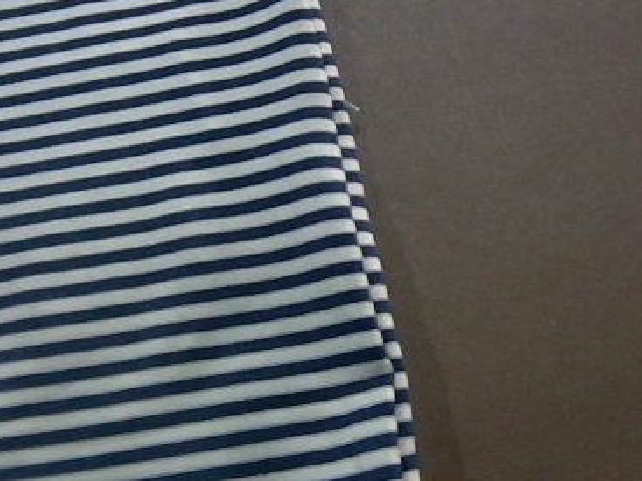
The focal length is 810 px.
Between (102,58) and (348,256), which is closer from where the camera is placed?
(348,256)

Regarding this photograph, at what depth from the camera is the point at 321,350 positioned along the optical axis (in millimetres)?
175

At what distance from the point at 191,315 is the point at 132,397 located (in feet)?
0.069

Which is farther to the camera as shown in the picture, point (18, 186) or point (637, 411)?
point (18, 186)

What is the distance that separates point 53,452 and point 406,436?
2.92 inches

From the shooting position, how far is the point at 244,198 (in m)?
0.185

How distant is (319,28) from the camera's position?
0.635 ft

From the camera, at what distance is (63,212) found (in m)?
0.189

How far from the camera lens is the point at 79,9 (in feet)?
0.666

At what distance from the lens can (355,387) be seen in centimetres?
17.0

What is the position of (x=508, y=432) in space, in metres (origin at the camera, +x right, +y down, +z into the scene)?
(0.039, 0.040, 0.171)

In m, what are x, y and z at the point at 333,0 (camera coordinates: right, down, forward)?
(0.003, -0.061, 0.201)

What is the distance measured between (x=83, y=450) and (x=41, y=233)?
50mm

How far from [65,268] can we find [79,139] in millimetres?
32

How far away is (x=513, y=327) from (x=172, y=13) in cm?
11.2

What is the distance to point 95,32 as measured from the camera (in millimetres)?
200

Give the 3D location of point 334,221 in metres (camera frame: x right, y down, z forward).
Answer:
(0.003, -0.004, 0.178)

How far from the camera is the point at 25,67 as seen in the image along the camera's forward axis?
200 millimetres

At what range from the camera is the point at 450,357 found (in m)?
0.176

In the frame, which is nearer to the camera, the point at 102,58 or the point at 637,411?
the point at 637,411

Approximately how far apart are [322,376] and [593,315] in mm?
60
